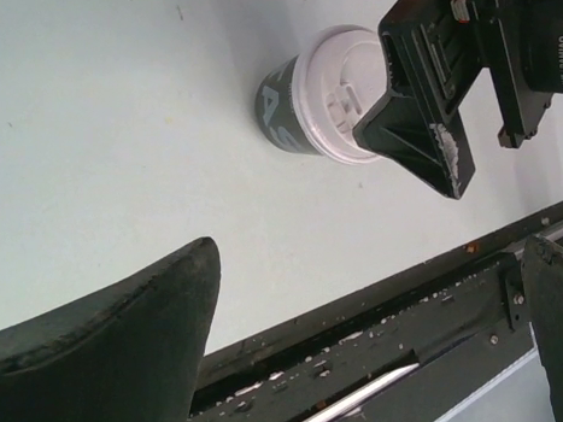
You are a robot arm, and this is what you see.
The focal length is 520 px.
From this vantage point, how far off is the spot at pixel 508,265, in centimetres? The spot at pixel 508,265 sits about 54.5 cm away.
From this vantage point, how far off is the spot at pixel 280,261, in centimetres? The spot at pixel 280,261 sits about 41.1 cm away.
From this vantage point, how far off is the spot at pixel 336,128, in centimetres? The spot at pixel 336,128 sits about 30.8 cm away.
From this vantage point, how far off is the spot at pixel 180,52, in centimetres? The spot at pixel 180,52 sits about 36.9 cm away.
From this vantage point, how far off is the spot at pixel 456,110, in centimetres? The spot at pixel 456,110 sits about 21.0 cm away.
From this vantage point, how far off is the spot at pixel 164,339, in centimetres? The spot at pixel 164,339 sits about 11.8 cm away.
